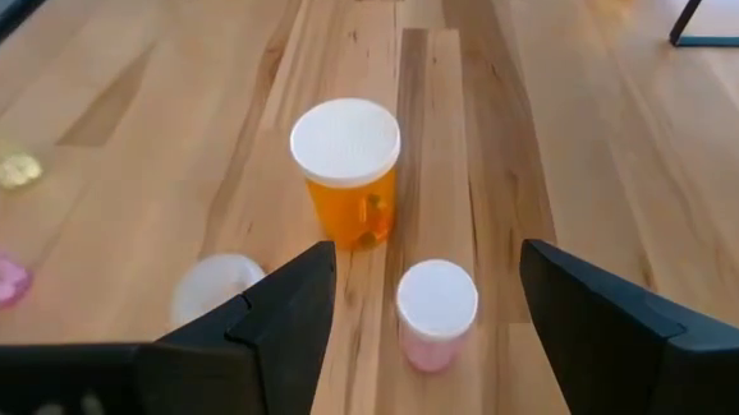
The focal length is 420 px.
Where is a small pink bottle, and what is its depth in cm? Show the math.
Location: (436, 312)
Endpoints: (400, 318), (477, 311)
Apparent size = √((477 - 400)² + (318 - 311)²) = 77 px
Real size ≈ 2.5 cm
Depth = focal length × real size / apparent size = 420 × 2.5 / 77 = 13.6 cm
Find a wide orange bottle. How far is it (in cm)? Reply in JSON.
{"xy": [344, 171], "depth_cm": 16.2}
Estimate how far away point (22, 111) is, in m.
0.277
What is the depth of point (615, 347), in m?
0.069
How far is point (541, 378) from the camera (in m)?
0.174
